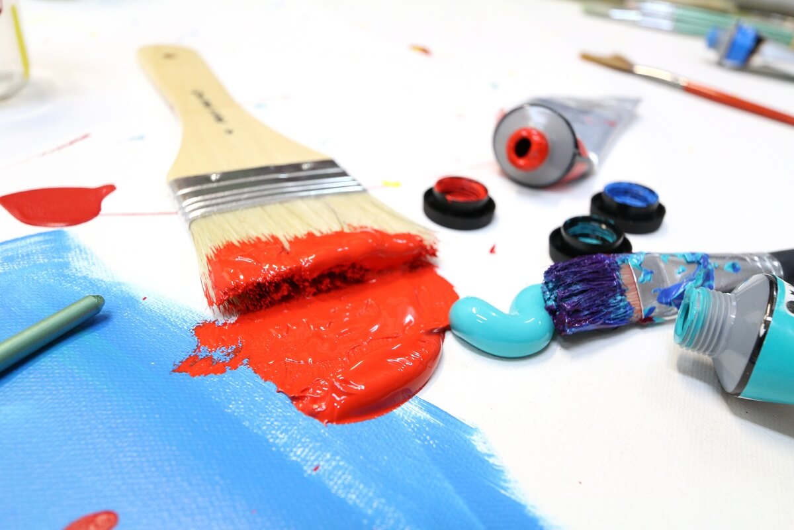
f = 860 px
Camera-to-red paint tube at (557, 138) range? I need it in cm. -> 30.9
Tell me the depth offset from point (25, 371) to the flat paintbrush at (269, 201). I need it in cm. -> 5.4
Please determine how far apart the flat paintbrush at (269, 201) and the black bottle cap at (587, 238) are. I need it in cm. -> 10.6
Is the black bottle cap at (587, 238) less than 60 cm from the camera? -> yes
